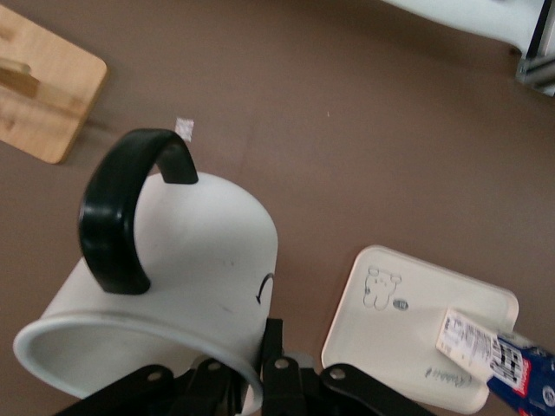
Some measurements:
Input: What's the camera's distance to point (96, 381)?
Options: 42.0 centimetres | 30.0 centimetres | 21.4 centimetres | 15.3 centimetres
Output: 15.3 centimetres
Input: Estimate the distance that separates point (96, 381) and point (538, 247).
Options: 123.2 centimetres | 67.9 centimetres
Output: 67.9 centimetres
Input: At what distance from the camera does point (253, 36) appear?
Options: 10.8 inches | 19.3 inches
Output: 19.3 inches
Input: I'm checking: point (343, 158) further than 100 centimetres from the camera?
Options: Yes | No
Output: No
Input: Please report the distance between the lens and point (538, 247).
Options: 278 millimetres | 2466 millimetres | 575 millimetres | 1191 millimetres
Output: 575 millimetres
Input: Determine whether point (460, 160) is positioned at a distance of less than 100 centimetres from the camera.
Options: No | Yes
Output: Yes
